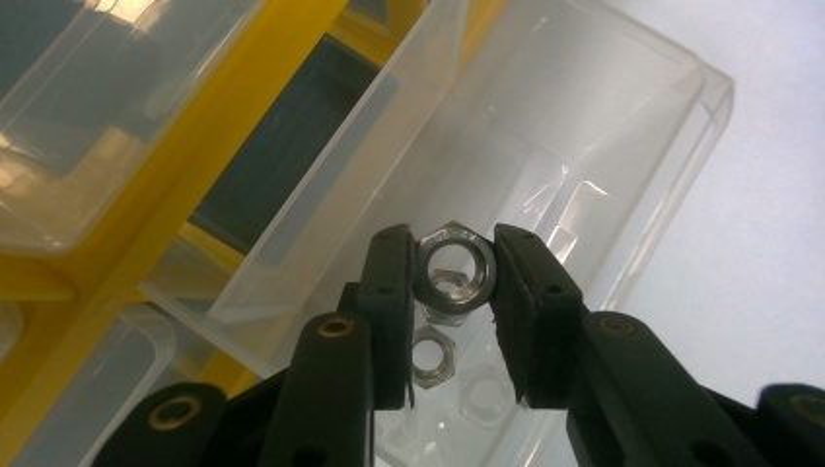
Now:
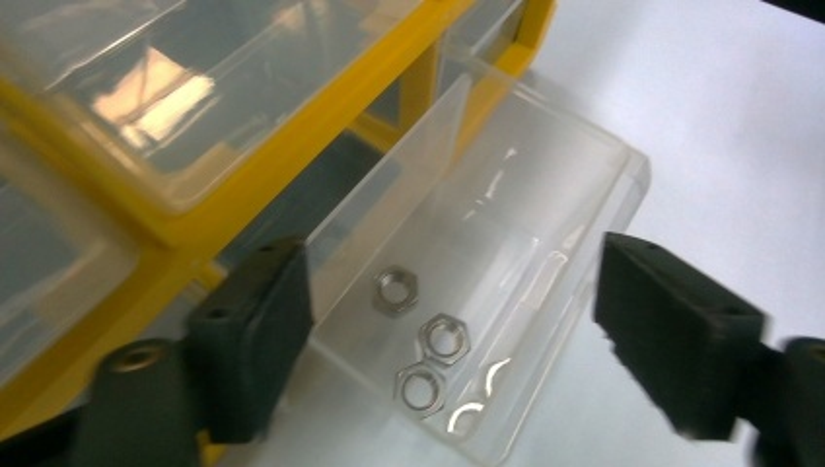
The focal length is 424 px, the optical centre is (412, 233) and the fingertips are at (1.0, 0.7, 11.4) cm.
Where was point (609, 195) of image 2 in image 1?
[677, 134]
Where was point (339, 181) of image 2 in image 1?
[325, 107]
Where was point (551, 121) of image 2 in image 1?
[584, 19]
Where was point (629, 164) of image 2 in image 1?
[706, 89]
